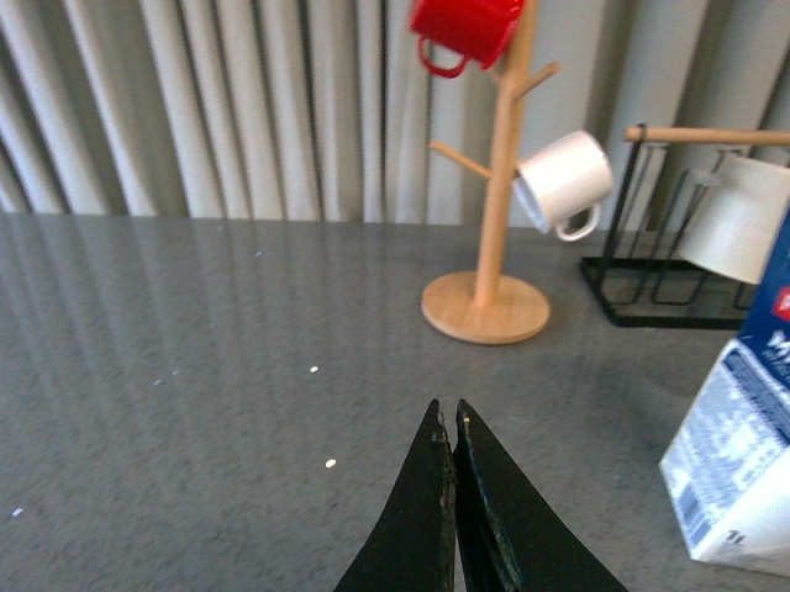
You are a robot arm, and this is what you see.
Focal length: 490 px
- How wide is the small white cup at column 564, row 183 from the gripper's point of view?
A) 3.4 in
B) 6.9 in
C) 0.8 in
D) 1.7 in
- A) 3.4 in
- Give me the direct distance from the milk at column 742, row 469 to the red mug at column 467, row 31.
A) 12.7 in
B) 131.8 in
C) 27.7 in
D) 60.4 in
- A) 12.7 in
